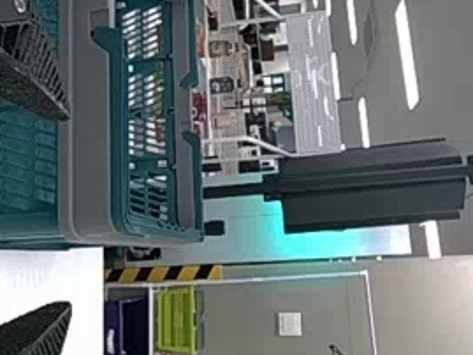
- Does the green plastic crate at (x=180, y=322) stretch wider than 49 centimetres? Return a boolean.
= False
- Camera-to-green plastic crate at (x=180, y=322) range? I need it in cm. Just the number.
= 194.7
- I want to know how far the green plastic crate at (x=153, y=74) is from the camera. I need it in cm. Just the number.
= 65.0
